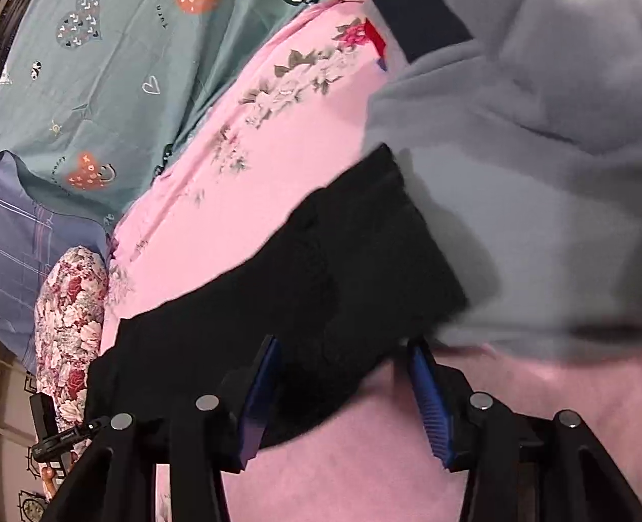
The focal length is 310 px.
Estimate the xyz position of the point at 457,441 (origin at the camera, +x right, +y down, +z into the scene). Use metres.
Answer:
(0.032, 0.044, 0.061)

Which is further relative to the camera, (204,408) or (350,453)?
(350,453)

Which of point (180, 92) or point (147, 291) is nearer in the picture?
point (147, 291)

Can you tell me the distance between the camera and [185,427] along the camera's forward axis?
0.213 feet

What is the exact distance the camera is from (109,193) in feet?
2.532

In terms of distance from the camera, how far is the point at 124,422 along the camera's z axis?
0.206ft

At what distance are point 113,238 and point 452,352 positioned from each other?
0.948 metres

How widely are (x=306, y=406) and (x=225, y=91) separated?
0.658 meters

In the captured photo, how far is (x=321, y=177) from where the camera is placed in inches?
10.05

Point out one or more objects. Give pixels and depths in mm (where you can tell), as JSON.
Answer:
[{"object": "pants", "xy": [351, 278]}, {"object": "teal heart-print cover", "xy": [148, 35], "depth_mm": 472}, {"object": "grey garment", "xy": [578, 136]}, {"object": "floral pillow", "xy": [72, 319]}]

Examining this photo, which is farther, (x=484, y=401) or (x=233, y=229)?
(x=233, y=229)

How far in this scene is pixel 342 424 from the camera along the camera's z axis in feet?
0.433

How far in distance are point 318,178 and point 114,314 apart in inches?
25.66

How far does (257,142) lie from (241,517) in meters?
0.405

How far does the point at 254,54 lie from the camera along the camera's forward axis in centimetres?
57.6

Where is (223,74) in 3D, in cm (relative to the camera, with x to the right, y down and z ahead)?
(-23.0, -41.8, 58.9)

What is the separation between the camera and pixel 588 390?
6.9cm

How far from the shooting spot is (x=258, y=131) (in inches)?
16.02
